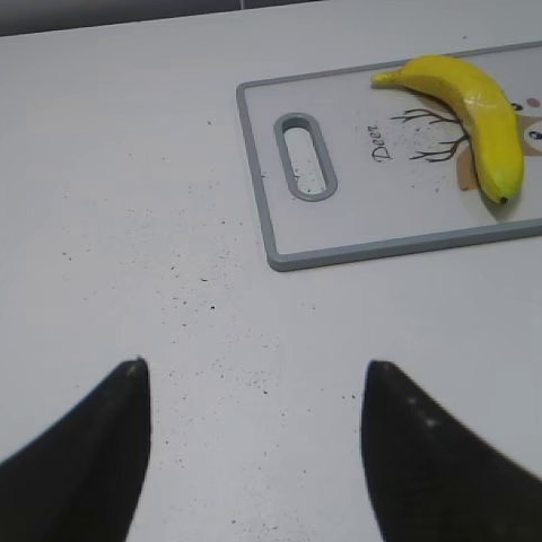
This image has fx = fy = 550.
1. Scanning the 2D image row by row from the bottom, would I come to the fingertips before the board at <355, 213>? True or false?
True.
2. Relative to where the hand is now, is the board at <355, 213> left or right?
Right.
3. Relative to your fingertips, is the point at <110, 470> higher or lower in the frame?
Lower.
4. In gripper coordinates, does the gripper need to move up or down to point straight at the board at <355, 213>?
Down.
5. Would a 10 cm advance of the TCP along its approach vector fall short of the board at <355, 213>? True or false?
True.
